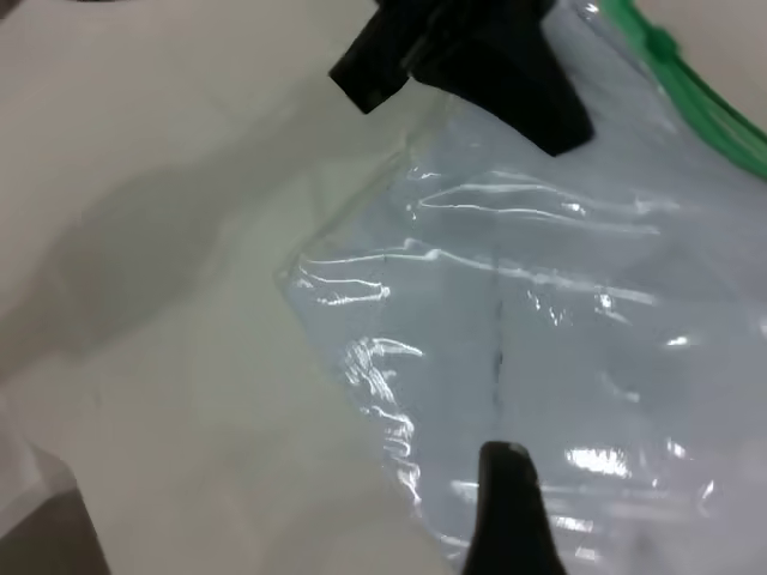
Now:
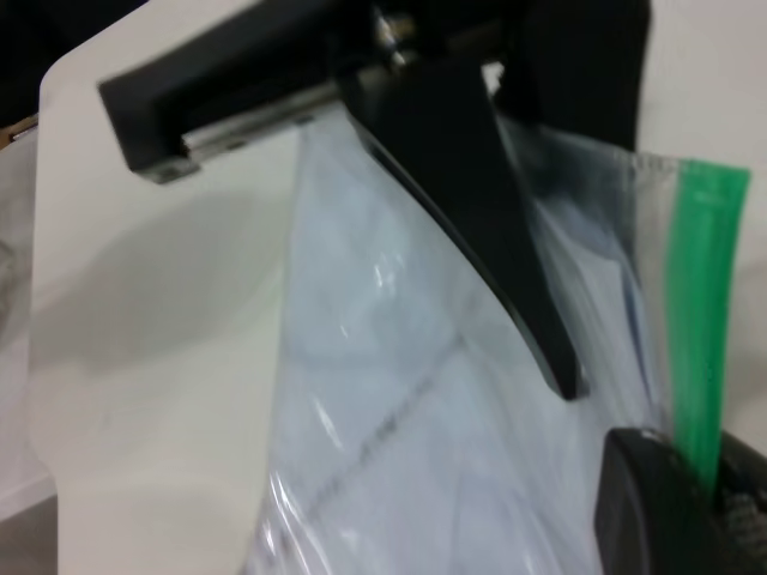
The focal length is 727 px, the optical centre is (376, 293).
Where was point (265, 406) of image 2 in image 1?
[259, 354]
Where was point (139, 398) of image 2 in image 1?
[137, 381]
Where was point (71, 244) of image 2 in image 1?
[21, 272]
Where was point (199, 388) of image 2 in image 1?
[193, 357]
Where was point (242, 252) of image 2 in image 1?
[198, 237]
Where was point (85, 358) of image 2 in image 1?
[71, 364]
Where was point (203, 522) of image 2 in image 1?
[231, 459]
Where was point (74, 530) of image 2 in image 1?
[110, 505]
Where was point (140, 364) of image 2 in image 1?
[129, 354]
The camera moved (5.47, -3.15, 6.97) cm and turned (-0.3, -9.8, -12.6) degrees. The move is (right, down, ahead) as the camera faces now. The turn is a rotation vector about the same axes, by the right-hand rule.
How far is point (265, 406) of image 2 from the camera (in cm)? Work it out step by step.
In image 1: (259, 354)
Lens distortion: small
Corrected for the turn = (259, 354) rotated by (0.3, 9.8, 12.6) degrees = (373, 336)
Parallax in x = 373 - 265 = 108 px
Pixels from centre = 373 - 376 = -3 px
Depth = (focal length * move right - pixels from centre * move ahead) / parallax = (727 * 5.47 - (-3) * 6.97) / 108 = (3976.69 - (-20.91)) / 108 = 3997.6 / 108 = 37.0 cm
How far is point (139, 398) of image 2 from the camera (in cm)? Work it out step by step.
In image 1: (137, 381)
Lens distortion: small
Corrected for the turn = (137, 381) rotated by (0.3, 9.8, 12.6) degrees = (256, 335)
Parallax in x = 256 - 139 = 117 px
Pixels from centre = 256 - 376 = -120 px
Depth = (focal length * move right - pixels from centre * move ahead) / parallax = (727 * 5.47 - (-120) * 6.97) / 117 = (3976.69 - (-836.4)) / 117 = 4813.09 / 117 = 41.1 cm
